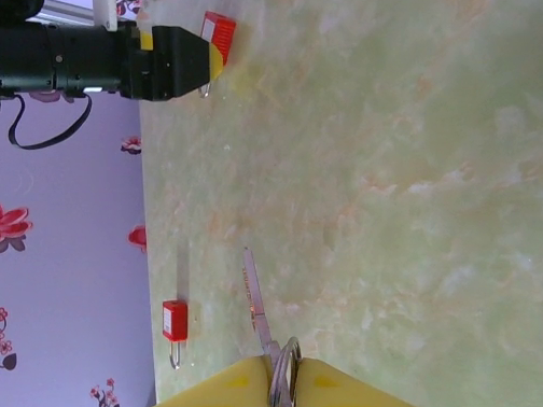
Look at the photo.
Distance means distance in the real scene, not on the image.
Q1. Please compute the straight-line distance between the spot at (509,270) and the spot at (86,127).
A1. 0.748 metres

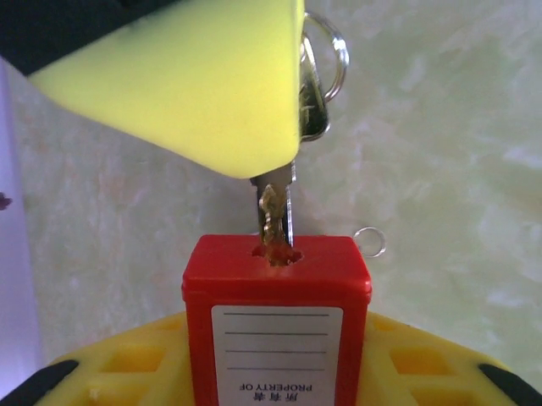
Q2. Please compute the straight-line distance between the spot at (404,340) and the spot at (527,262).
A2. 0.179 metres

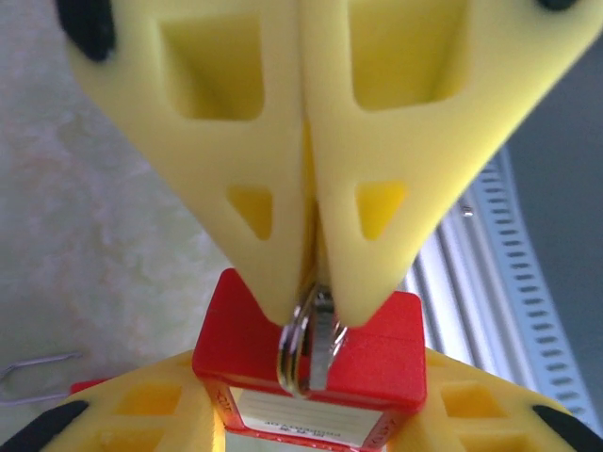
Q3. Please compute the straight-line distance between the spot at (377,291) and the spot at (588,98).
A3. 0.489 metres

